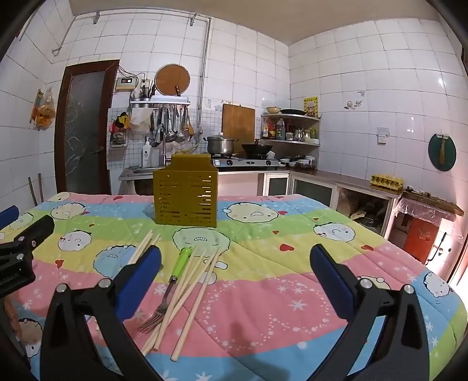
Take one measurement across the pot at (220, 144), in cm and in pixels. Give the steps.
True size ≈ 17.2 cm
Opposite edges: (220, 134), (220, 154)
Apparent size = 154 − 134 = 20 px
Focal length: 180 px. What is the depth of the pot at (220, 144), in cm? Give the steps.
Distance = focal length × true size ÷ apparent size = 180 × 17.2 ÷ 20 = 154.8 cm
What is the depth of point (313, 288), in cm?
20.6
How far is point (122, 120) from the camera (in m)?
1.217
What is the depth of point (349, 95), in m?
1.511
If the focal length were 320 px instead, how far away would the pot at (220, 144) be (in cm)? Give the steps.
Distance = focal length × true size ÷ apparent size = 320 × 17.2 ÷ 20 = 275.2 cm
